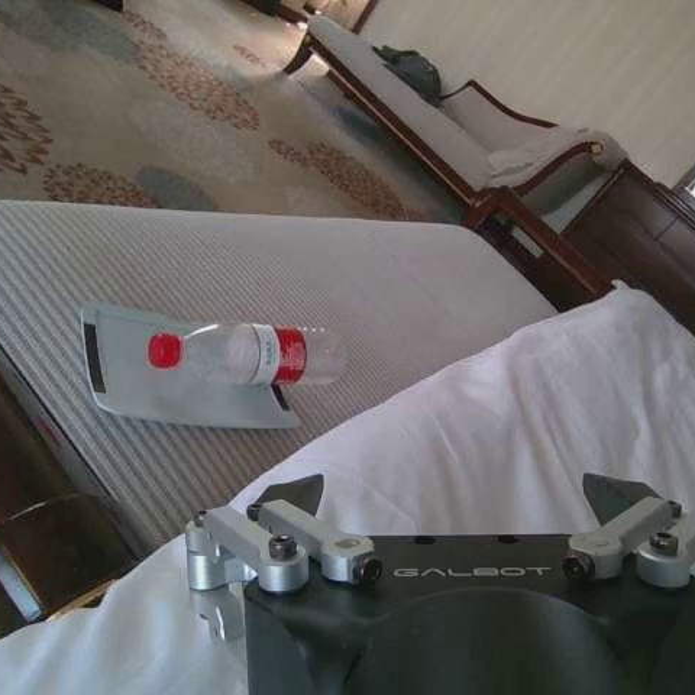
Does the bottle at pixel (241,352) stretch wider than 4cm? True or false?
True.

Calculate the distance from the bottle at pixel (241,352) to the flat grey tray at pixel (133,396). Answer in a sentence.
In the real scene, the bottle at pixel (241,352) and the flat grey tray at pixel (133,396) are separated by 10.4cm, point to point.

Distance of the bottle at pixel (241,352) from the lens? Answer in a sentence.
From where the picture was taken, the bottle at pixel (241,352) is about 55.6cm away.

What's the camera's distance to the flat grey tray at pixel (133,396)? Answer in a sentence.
The flat grey tray at pixel (133,396) has a depth from the camera of 49.0cm.

